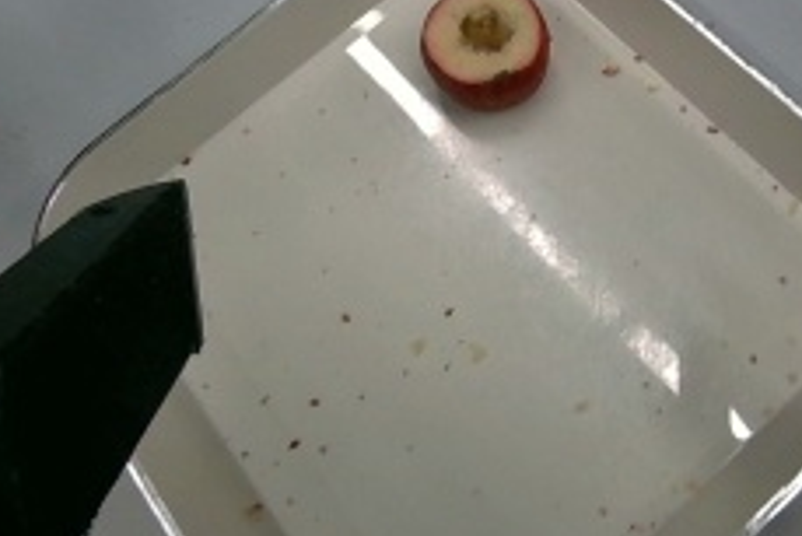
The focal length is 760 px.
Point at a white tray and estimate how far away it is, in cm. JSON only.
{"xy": [530, 376], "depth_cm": 16.2}
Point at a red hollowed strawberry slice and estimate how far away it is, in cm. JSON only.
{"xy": [485, 36], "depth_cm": 17.4}
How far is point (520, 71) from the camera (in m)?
0.17
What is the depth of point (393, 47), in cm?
19.5
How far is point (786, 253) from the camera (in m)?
0.17
